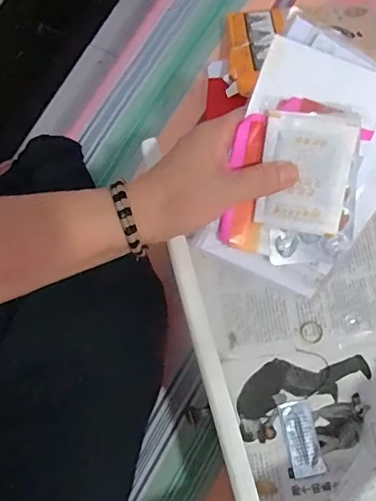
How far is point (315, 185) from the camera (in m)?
0.338
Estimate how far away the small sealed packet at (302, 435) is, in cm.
47.2
